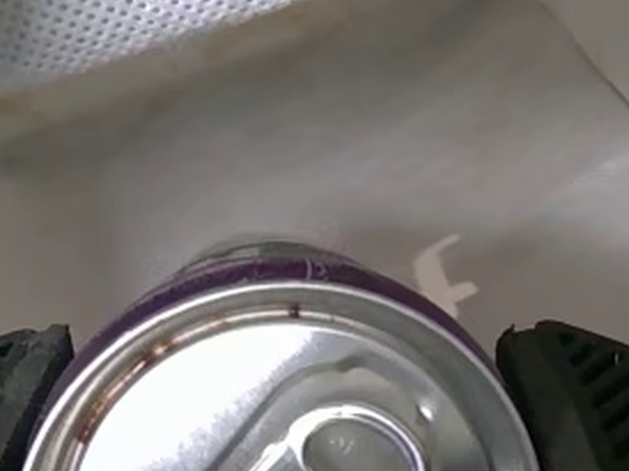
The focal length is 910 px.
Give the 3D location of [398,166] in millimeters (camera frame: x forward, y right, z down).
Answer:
(376, 35, -28)

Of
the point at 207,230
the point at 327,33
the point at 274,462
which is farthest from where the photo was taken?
the point at 327,33

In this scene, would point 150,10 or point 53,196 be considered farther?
point 53,196

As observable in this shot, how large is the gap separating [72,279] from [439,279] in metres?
0.153

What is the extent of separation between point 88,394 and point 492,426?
1.68 inches

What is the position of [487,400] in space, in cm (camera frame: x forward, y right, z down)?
(9.5, 1.9, 1.8)

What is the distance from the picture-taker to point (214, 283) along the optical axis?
95 millimetres

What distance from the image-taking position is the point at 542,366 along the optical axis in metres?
0.106

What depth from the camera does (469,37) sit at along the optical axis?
1.346 ft

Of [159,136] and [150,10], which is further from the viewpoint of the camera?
[159,136]

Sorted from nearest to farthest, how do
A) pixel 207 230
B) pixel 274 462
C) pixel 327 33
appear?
pixel 274 462 < pixel 207 230 < pixel 327 33

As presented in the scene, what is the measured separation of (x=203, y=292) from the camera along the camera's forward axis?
9.5 centimetres

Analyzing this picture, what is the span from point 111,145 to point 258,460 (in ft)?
1.147

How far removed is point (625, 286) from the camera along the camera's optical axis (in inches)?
12.41

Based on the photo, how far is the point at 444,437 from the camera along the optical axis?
0.310 ft

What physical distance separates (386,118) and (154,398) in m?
0.311

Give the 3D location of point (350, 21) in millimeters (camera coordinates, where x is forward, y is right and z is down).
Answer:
(433, 17, -100)

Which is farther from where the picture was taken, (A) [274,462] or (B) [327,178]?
(B) [327,178]

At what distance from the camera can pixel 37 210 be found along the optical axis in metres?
0.410

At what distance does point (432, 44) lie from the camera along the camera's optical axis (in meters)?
0.413

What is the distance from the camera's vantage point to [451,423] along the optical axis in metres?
0.094

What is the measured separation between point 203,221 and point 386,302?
29.1 centimetres

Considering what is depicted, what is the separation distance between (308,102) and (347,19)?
0.053 meters
